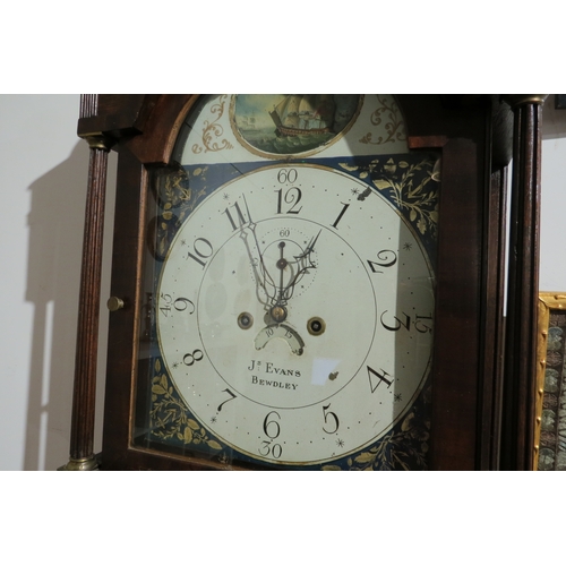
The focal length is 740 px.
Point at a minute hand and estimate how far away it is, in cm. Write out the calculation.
Location: (263, 269)
Endpoints: (243, 197), (268, 301)
Span in pixels = sqrt((268 - 243)^2 + (301 - 197)^2) = 107 px
Real span ≈ 12.5 cm
Distance from the camera = focal length * real span / span in pixels = 740 * 12.5 / 107 = 86.4 cm
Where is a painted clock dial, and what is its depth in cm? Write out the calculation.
Location: (292, 302)
Endpoints: (268, 462), (329, 95)
Span in pixels = sqrt((329 - 268)^2 + (462 - 95)^2) = 372 px
Real span ≈ 42.8 cm
Distance from the camera = focal length * real span / span in pixels = 740 * 42.8 / 372 = 85.1 cm
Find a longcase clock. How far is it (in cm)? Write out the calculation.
Location: (297, 281)
Endpoints: (83, 311), (500, 254)
Span in pixels = sqrt((500 - 83)^2 + (311 - 254)^2) = 421 px
Real span ≈ 48.6 cm
Distance from the camera = focal length * real span / span in pixels = 740 * 48.6 / 421 = 85.4 cm
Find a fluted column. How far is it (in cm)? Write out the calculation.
Location: (521, 285)
Endpoints: (517, 469), (528, 95)
Span in pixels = sqrt((528 - 517)^2 + (469 - 95)^2) = 374 px
Real span ≈ 36.6 cm
Distance from the camera = focal length * real span / span in pixels = 740 * 36.6 / 374 = 72.4 cm
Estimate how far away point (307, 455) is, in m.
0.836
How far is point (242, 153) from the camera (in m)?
0.878
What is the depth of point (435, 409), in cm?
77.8
